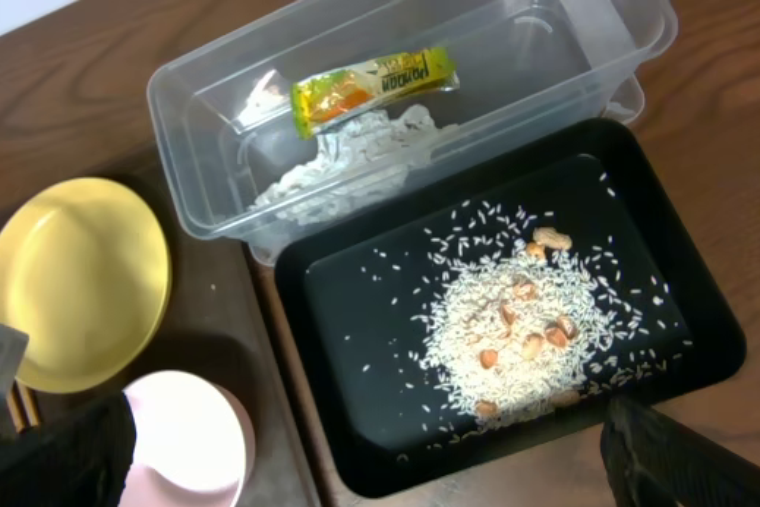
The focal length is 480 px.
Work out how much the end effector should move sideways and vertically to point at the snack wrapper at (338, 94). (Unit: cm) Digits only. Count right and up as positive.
[-2.0, 3.5]

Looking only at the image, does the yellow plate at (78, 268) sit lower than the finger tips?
no

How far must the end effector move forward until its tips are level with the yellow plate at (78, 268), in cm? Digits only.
31.1

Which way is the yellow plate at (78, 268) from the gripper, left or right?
left

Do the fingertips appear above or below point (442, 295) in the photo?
below

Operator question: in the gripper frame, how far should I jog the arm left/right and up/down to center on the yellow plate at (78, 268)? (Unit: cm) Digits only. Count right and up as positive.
[-25.8, -11.2]

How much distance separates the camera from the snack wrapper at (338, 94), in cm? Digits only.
37.7

